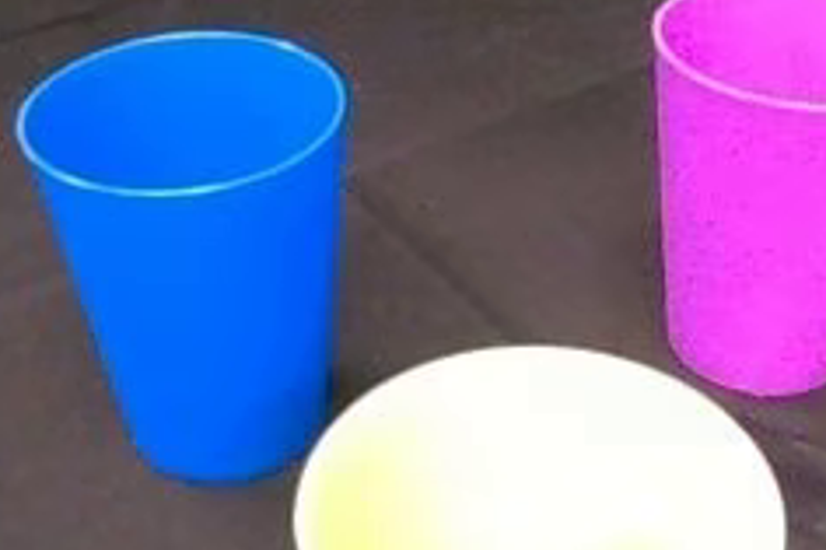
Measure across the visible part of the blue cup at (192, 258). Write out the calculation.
True span ~ 5.4 cm
Opposite edges: (81, 300), (337, 205)
Span in the image = sqrt((337 - 81)**2 + (300 - 205)**2) = 273 px
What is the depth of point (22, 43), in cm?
47.0
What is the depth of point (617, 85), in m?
0.442
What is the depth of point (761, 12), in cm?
31.6
